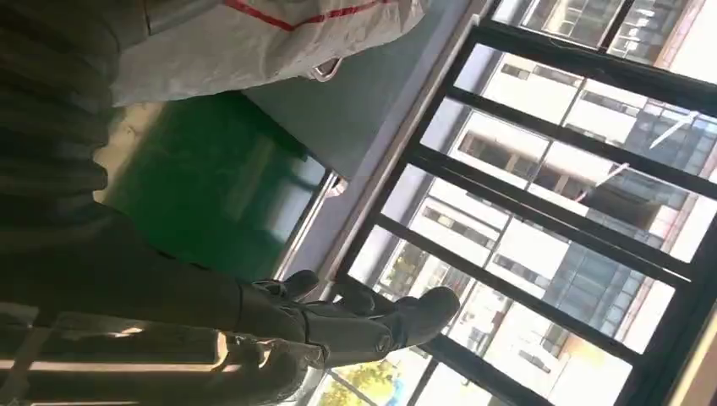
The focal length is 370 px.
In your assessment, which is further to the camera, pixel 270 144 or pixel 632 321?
pixel 632 321

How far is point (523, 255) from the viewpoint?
268.3cm

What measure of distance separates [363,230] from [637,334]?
1881mm

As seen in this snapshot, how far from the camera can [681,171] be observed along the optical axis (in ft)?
7.776

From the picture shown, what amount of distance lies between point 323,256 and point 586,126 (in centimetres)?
218.6

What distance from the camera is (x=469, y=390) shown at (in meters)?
2.471

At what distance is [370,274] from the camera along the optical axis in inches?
117.02

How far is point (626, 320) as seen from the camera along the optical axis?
231.1 cm

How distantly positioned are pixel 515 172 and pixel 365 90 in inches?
101.30

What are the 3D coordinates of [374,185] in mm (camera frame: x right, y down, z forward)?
(110, -144, 2646)

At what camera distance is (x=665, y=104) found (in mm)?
2528

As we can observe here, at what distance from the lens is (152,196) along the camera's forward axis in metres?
0.401

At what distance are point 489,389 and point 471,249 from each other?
97.8cm

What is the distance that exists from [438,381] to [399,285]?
2.422ft

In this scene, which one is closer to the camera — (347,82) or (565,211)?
(347,82)

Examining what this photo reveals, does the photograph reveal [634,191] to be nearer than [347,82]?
No

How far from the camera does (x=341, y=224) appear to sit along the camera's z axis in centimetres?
263.8

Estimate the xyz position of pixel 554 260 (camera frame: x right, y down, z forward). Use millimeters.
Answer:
(1393, 395, 2595)

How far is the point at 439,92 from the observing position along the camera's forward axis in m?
2.755

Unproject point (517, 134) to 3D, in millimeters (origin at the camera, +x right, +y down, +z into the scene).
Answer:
(1275, -574, 2924)

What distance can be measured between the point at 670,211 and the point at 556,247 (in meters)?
0.709
